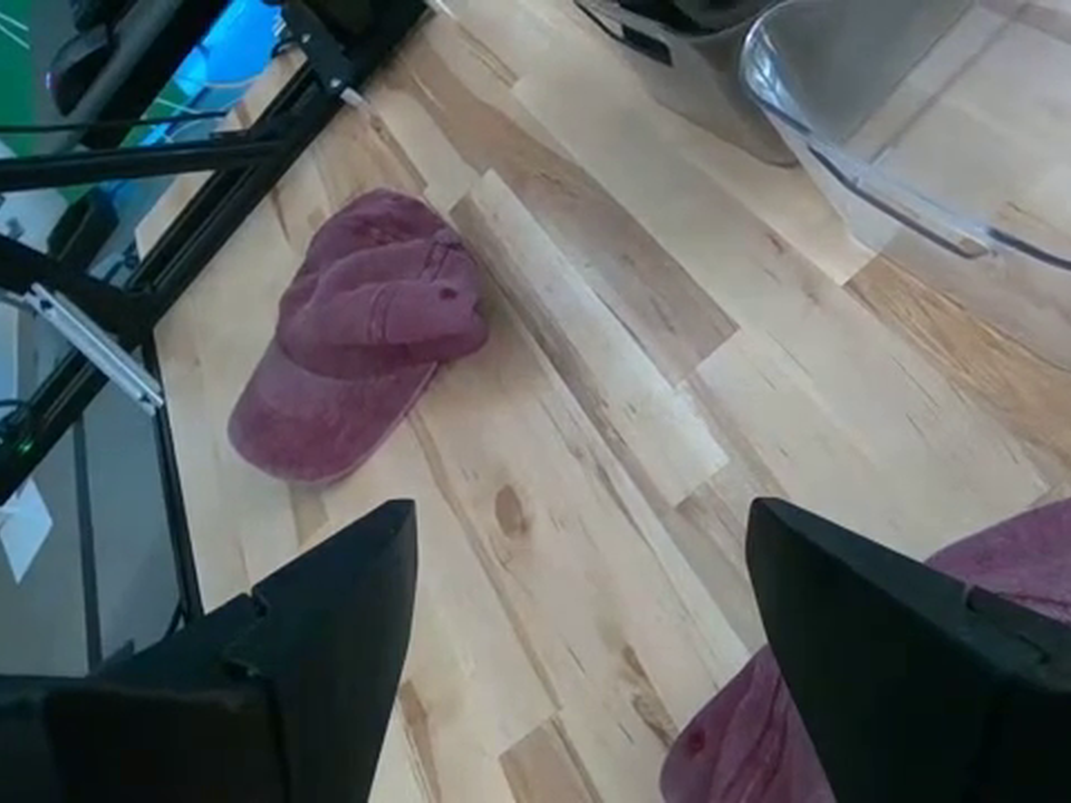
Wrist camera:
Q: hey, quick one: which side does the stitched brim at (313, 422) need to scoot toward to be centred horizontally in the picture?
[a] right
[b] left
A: a
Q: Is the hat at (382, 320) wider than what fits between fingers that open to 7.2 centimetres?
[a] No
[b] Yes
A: b
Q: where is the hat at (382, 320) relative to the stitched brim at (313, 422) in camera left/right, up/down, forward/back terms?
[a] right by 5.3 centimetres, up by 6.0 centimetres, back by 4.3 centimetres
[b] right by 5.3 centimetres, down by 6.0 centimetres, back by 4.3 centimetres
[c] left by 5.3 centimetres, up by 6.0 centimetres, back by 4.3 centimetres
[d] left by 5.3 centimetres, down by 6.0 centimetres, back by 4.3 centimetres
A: a
